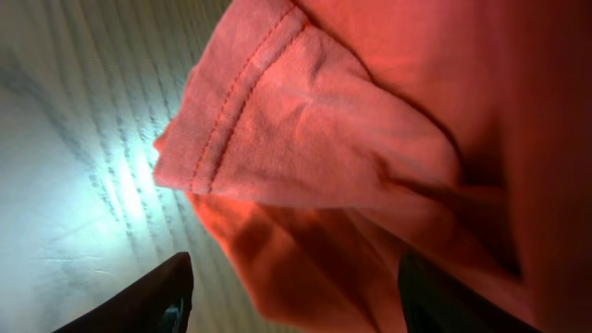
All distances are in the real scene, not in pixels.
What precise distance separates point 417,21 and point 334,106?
0.050m

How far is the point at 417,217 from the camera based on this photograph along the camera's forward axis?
128 mm

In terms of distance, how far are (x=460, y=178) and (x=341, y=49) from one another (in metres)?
0.076

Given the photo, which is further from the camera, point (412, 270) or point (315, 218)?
point (315, 218)

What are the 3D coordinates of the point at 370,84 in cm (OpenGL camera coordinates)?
(3.3, 3.4, -12.7)

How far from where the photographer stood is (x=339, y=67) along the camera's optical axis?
0.415 feet

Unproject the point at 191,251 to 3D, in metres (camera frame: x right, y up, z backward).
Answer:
(-0.049, -0.041, -0.143)

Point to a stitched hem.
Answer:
(232, 103)

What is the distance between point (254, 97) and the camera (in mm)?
128

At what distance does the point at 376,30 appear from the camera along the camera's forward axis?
12.8cm

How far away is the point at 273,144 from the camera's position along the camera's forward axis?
130 mm

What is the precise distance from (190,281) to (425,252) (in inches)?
3.78

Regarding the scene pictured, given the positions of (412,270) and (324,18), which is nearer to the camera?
(412,270)

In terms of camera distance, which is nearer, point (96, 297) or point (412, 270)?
point (412, 270)

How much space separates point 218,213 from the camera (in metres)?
0.137

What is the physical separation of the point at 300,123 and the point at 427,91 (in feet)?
0.188

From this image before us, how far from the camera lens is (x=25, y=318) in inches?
5.87

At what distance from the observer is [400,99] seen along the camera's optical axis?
0.422 feet
